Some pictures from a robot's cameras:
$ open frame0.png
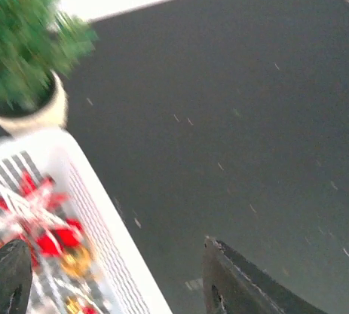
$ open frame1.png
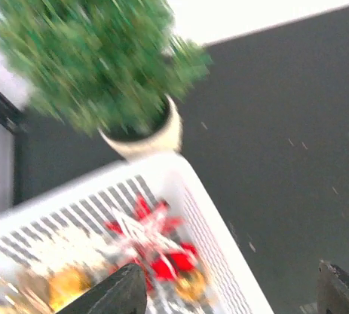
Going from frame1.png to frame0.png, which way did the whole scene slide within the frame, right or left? left
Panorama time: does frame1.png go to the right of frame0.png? no
